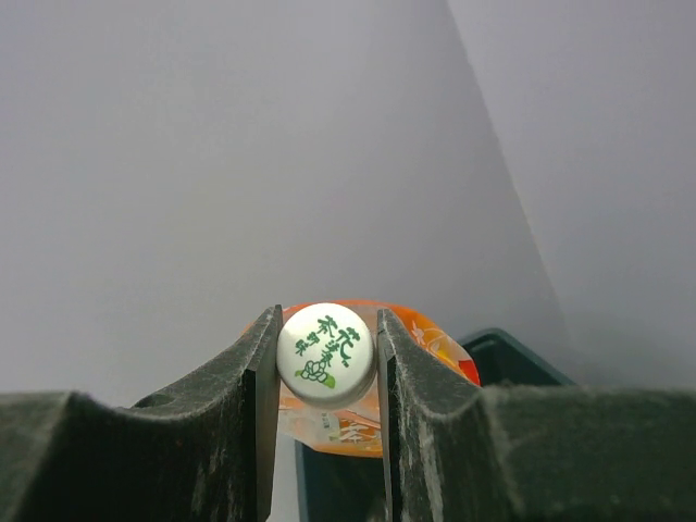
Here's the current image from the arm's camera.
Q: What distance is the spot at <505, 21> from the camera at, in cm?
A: Depth: 43.4 centimetres.
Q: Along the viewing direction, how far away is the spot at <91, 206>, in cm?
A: It's about 46.6 centimetres away.
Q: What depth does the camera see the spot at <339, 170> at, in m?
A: Close to 0.514 metres.
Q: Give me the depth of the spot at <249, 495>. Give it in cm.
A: It's about 8.9 centimetres away.
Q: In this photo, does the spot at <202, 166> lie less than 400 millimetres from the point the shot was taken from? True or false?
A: false
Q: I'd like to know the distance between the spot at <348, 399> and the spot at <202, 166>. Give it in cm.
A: About 42.3 centimetres, straight-line.
